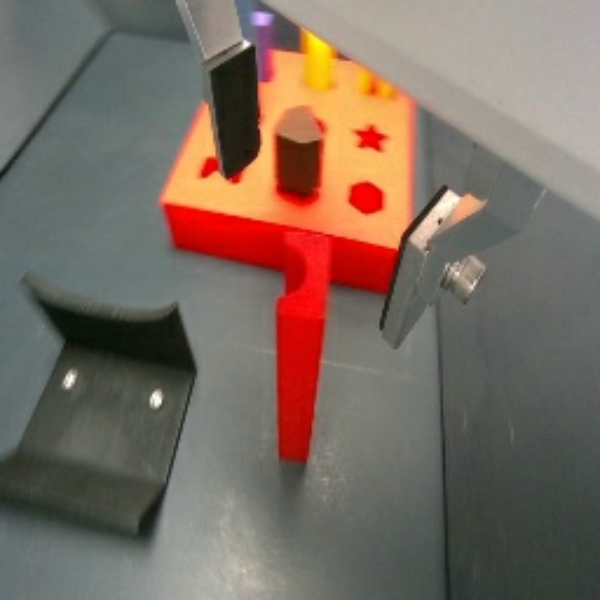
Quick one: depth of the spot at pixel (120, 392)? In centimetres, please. 29.9 centimetres
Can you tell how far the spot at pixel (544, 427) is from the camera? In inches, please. 9.3 inches
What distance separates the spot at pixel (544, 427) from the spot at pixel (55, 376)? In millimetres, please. 370 millimetres
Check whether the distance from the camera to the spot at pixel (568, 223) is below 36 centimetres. yes
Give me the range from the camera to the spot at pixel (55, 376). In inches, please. 12.0 inches
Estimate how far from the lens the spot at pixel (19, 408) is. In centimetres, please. 29.8 centimetres
